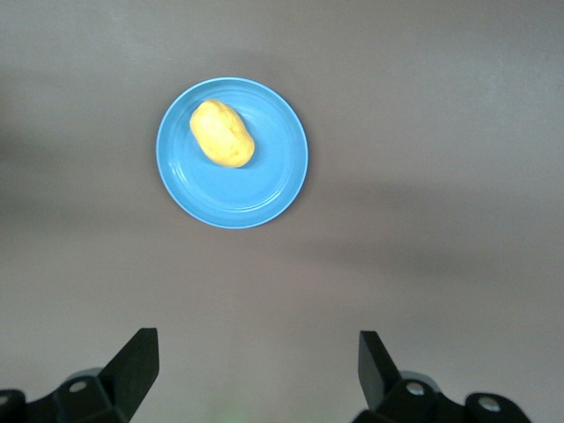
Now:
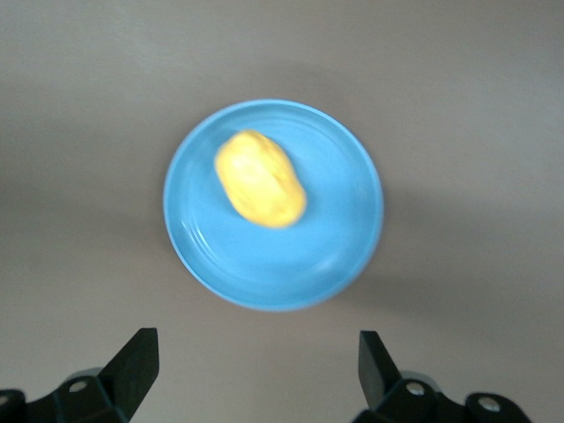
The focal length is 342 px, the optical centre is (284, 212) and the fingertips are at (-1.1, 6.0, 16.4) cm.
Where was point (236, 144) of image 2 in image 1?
[202, 108]
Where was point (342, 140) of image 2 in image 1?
[278, 104]
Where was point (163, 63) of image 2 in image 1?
[148, 56]
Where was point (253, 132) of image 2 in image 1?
[214, 100]
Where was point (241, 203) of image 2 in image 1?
[208, 149]
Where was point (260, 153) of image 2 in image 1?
[219, 114]
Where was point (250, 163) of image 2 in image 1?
[213, 121]
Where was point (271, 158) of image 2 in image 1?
[227, 116]
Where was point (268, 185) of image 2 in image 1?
[226, 135]
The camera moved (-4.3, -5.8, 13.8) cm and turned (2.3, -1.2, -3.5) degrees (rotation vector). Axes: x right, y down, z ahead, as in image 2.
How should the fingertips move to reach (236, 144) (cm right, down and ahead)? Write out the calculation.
In image 1: (202, 108)
Lens distortion: small
With the camera's turn undone = (202, 108) rotated by (-2.3, 1.2, 3.5) degrees = (216, 119)
Shift in y = 119 - 144 = -25 px
Pixels from centre = 119 - 212 = -93 px
Depth = (focal length * move down - pixels from centre * move ahead) / shift = (342 * (-5.8) - (-93) * 13.8) / (-25) = (-1983.6 - (-1283.4)) / (-25) = -700.2 / (-25) = 28.0 cm
Right of the camera = (x - centre x) * depth / focal length = (236 - 284) * 28.0 / 342 = -3.9 cm
Down from the camera = (y - centre y) * depth / focal length = (144 - 212) * 28.0 / 342 = -5.6 cm
From the fingertips = (right, down, depth) - fingertips = (-3.9, -5.6, 28.0) - (-1.1, 6.0, 16.4) = (-2.8, -11.6, 11.6) cm
Between the fingers? no
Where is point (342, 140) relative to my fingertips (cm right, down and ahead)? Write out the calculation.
In image 1: (278, 104)
Lens distortion: small
With the camera's turn undone = (278, 104) rotated by (-2.3, 1.2, 3.5) degrees = (291, 119)
Shift in x = 291 - 342 = -51 px
Pixels from centre = 291 - 284 = 7 px
Depth = (focal length * move right - pixels from centre * move ahead) / shift = (342 * (-4.3) - 7 * 13.8) / (-51) = (-1470.6 - 96.6) / (-51) = -1567.2 / (-51) = 30.7 cm
Right of the camera = (x - centre x) * depth / focal length = (342 - 284) * 30.7 / 342 = 5.2 cm
Down from the camera = (y - centre y) * depth / focal length = (140 - 212) * 30.7 / 342 = -6.5 cm
From the fingertips = (right, down, depth) - fingertips = (5.2, -6.5, 30.7) - (-1.1, 6.0, 16.4) = (6.3, -12.5, 14.3) cm
Between the fingers? no
